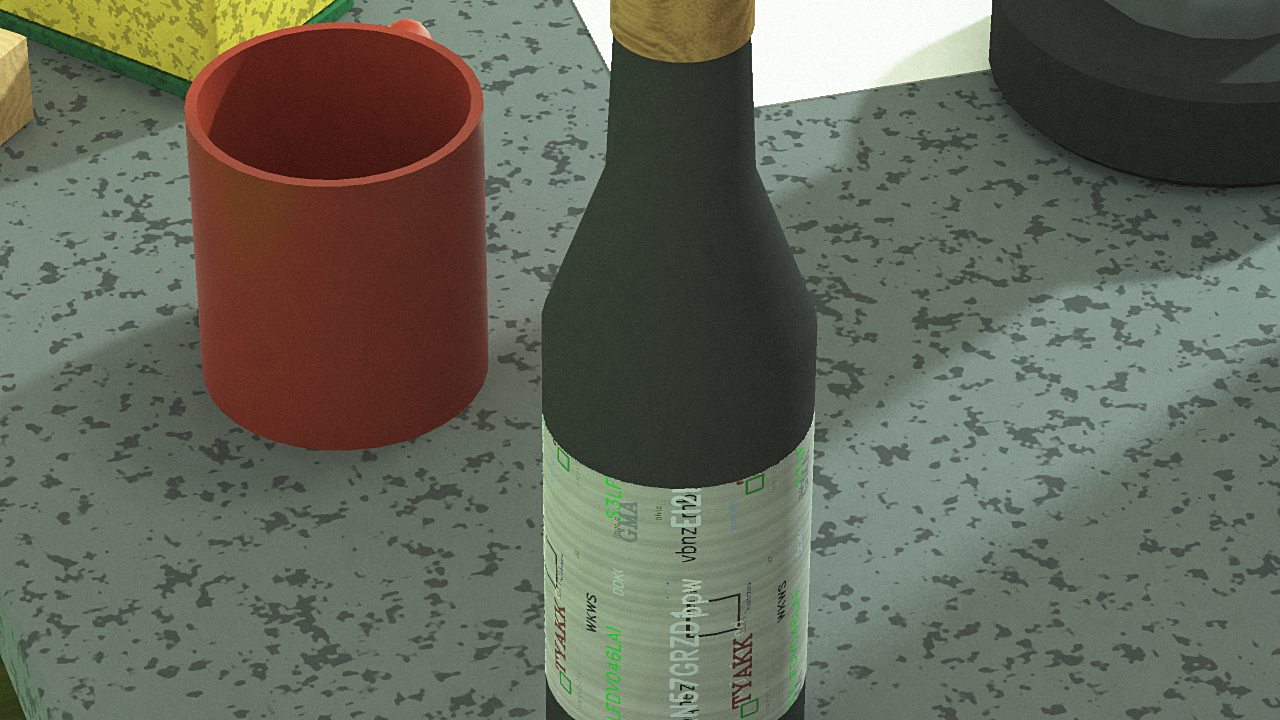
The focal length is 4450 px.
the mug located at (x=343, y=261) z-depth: 44.0 inches.
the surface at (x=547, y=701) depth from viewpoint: 40.3 inches.
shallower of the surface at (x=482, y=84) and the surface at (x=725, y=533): The surface at (x=725, y=533).
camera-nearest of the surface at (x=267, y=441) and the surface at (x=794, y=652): The surface at (x=794, y=652).
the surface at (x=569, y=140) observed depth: 49.9 inches.
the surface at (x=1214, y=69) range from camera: 48.6 inches.
